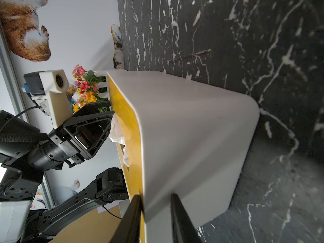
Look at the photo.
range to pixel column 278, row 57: 92 millimeters
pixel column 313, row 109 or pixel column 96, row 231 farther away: pixel column 96, row 231
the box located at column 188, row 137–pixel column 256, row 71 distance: 74 millimeters
